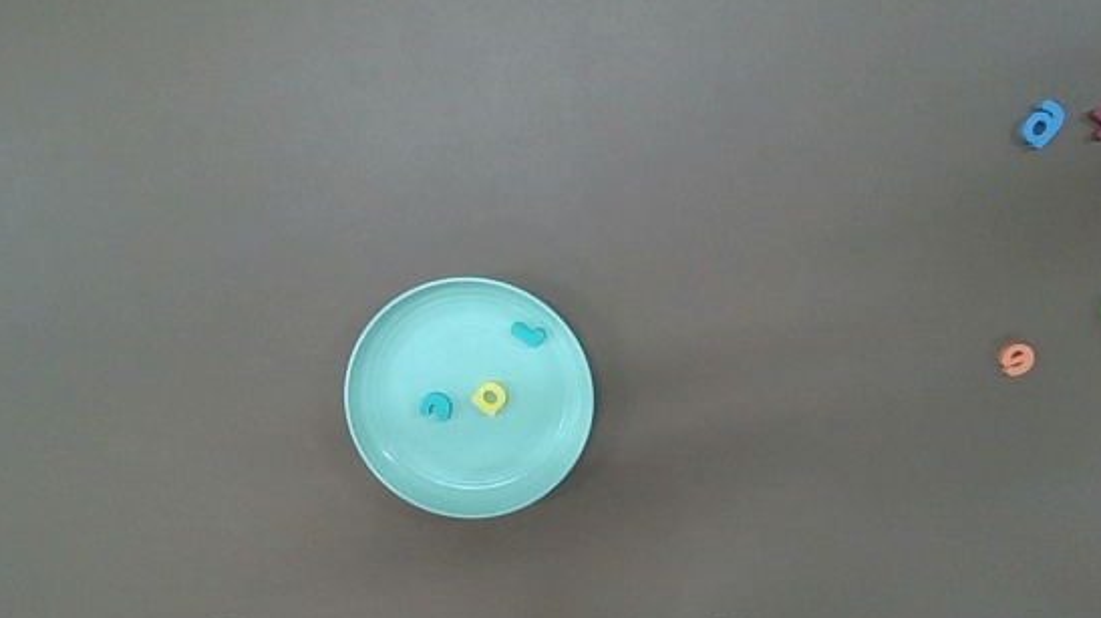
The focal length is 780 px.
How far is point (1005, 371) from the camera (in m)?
0.636
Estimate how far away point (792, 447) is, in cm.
65.2
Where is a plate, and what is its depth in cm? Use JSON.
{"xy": [467, 447], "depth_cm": 65.0}
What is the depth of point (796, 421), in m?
0.647
